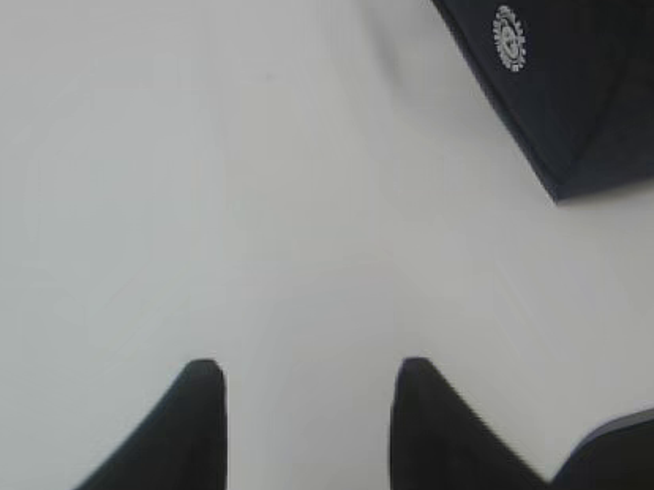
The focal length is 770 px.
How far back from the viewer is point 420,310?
0.391 meters

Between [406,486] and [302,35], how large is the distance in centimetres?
43.6

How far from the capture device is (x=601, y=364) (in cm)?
37.3

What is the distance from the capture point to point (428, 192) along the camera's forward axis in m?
0.433

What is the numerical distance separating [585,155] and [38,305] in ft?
0.938

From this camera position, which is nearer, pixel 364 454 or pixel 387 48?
pixel 364 454

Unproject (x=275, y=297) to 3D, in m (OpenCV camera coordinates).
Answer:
(-0.026, 0.027, 0.396)

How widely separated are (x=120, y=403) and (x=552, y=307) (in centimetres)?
21.3

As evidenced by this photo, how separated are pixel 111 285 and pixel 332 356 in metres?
0.121

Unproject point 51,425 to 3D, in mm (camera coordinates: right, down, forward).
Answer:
(-127, 83, 359)

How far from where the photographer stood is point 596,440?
350 millimetres

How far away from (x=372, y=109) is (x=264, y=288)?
0.138 meters

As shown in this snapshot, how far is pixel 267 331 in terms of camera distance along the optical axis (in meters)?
0.385

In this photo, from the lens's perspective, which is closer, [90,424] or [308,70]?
[90,424]

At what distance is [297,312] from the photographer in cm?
39.1

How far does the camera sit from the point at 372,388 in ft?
1.209

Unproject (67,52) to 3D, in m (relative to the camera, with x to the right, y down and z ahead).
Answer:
(-0.171, -0.126, 0.501)

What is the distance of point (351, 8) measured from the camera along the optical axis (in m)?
0.521

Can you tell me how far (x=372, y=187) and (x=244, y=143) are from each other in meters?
0.082

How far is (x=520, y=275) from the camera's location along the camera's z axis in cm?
40.2
